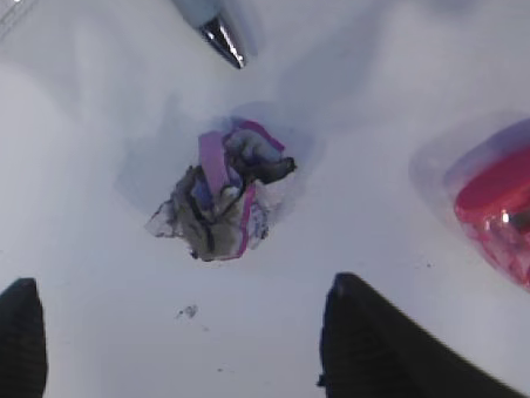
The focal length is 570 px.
1. Right or left: which way to slide the gripper toward the red pencil sharpener?
right
2. how far forward must the claw go to be level with the red pencil sharpener
roughly 3.5 centimetres
